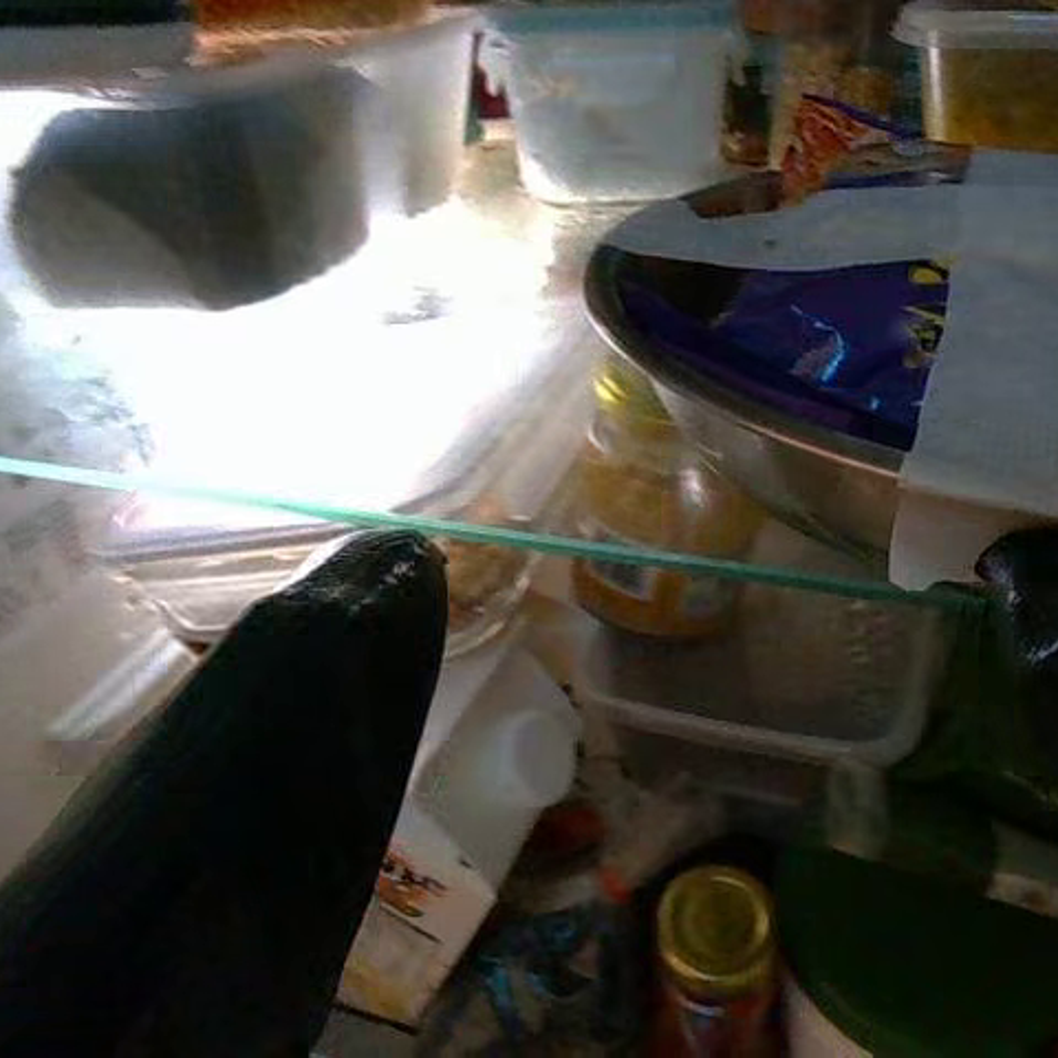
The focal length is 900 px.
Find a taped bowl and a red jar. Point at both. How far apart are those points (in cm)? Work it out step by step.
Taped bowl: pixel (992, 355), depth ≈ 11.6 cm
Red jar: pixel (710, 970), depth ≈ 26.0 cm
Gap across the image ≈ 15.6 cm
Depth gap = 26.0 - 11.6 = 14.4 cm
Total distance = sqrt(gap across the image^2 + depth gap^2) = sqrt(15.6^2 + 14.4^2) = 21.2 cm
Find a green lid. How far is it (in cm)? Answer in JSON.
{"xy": [926, 1017], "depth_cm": 26.2}
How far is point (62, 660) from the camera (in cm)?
28.4
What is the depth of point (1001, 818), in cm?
26.2
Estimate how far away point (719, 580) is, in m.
0.300
